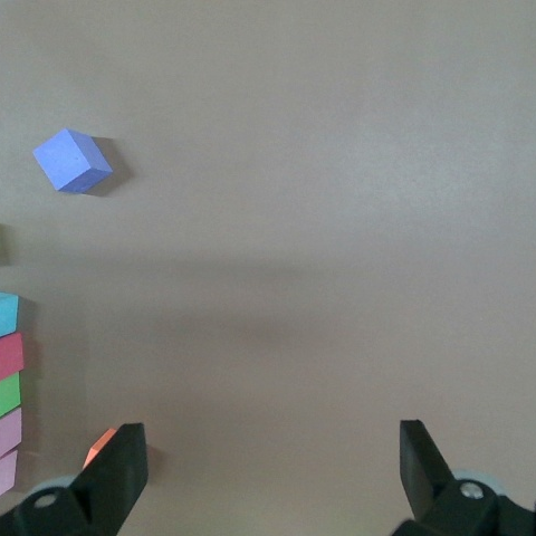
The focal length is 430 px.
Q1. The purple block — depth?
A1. Close to 57.0 cm.

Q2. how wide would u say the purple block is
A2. Looks like 8.1 cm.

